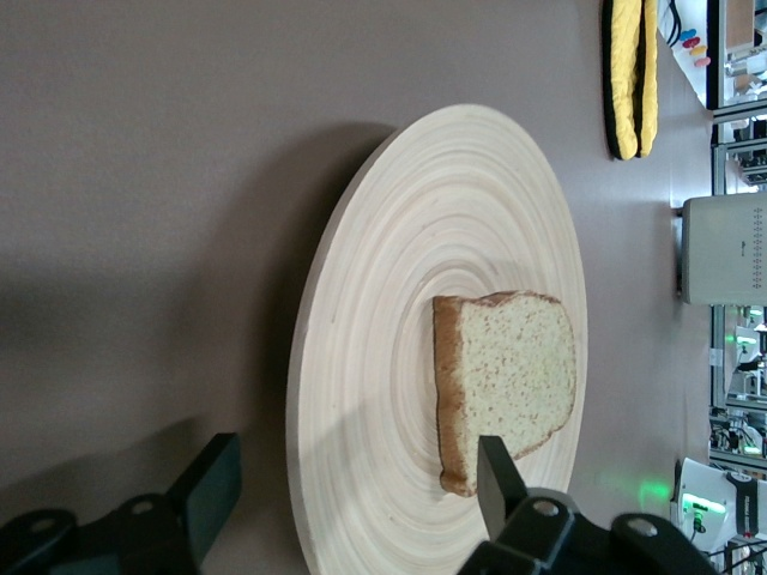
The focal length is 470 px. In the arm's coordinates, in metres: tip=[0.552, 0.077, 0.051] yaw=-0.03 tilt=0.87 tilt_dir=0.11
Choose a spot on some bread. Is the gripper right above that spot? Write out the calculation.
Bread: at (505, 346)
Going straight down, the gripper lands at: (315, 455)
Gap right in the picture ≈ 0.164 m
Gap up in the picture ≈ 0.027 m
Picture right, in the arm's axes = (cos(yaw), sin(yaw)) = (cos(-0.03), sin(-0.03)) = (1.000, -0.030)
Picture up, in the arm's axes = (-sin(yaw), cos(yaw)) = (0.030, 1.000)
Move = gap right × picture right + gap up × picture up = 0.164 × (1.000, -0.030) + 0.027 × (0.030, 1.000) = (0.165, 0.022) m
Target = tip + move = (0.552, 0.077) + (0.165, 0.022) = (0.717, 0.099) m
Distance to move = √(0.165² + 0.022²) = 0.166 m
Lined up (within 0.02 m)? 0.166 ≥ 0.02, so no
